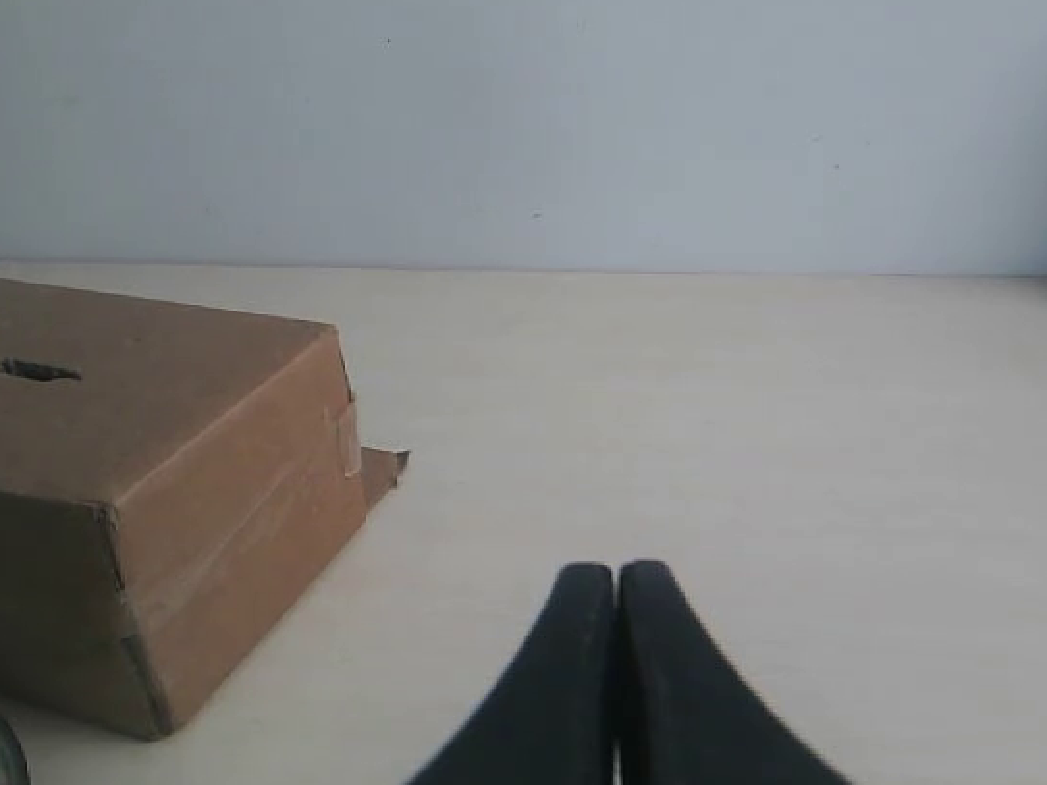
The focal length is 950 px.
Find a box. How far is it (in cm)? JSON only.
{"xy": [174, 502], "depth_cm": 31.7}
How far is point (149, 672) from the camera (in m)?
0.323
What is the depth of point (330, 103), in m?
0.638
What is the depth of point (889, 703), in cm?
34.9
